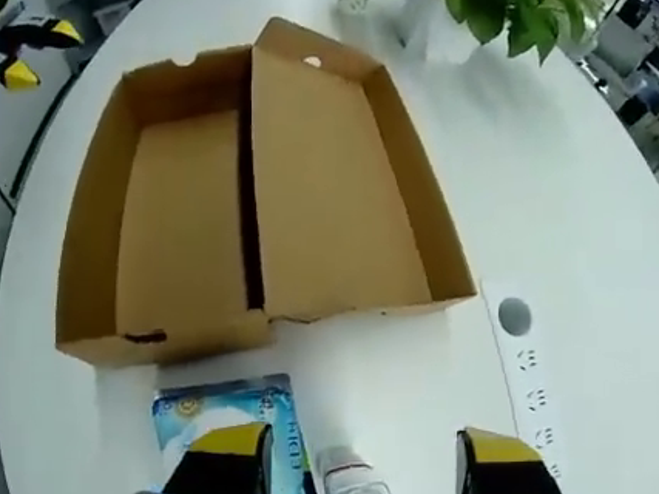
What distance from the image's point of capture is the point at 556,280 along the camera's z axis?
0.991 ft

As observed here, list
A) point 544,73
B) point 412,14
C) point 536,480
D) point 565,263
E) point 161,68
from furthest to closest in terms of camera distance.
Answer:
point 544,73 → point 412,14 → point 565,263 → point 161,68 → point 536,480

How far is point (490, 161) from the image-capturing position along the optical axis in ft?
1.213

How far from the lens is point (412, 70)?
444 millimetres

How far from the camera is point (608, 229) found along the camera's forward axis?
1.151 ft

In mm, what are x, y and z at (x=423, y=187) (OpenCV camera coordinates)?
(86, -56, 290)

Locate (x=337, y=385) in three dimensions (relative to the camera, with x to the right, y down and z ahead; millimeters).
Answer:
(5, 109, 242)

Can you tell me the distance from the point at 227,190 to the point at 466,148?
28.8 centimetres

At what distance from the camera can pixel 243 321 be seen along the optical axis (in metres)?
0.172

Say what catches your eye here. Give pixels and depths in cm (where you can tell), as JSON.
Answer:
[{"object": "clear bottle", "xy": [354, 485]}, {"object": "box", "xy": [175, 226], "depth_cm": 28.9}, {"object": "round socket", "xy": [516, 317], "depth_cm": 27.8}, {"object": "blue soft wipes pack", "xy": [227, 417], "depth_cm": 17.1}]

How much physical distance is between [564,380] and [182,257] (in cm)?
39.5

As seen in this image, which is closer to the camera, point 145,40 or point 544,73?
point 145,40

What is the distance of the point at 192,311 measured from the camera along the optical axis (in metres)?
0.255

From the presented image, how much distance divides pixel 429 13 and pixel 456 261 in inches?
15.61

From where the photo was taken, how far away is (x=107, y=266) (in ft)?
0.801

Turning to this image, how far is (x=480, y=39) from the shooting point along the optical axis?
1.176ft

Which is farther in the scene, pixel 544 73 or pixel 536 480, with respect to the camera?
pixel 544 73

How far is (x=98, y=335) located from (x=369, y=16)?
671 millimetres
